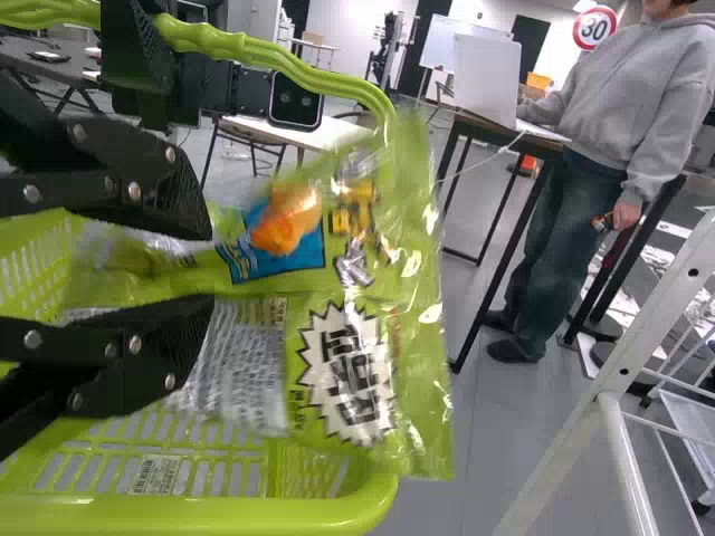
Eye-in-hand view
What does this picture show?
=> A black gripper holds a shiny green package over a green plastic basket, while a person in a grey hoodie stands in the room behind.
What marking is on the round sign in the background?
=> The number 30
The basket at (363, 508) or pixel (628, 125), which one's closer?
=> In the comparison between pixel (628, 125) and the basket at (363, 508), the closer to the camera is the basket at (363, 508).
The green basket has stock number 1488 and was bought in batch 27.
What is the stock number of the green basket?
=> The green basket's stock number is 1488.
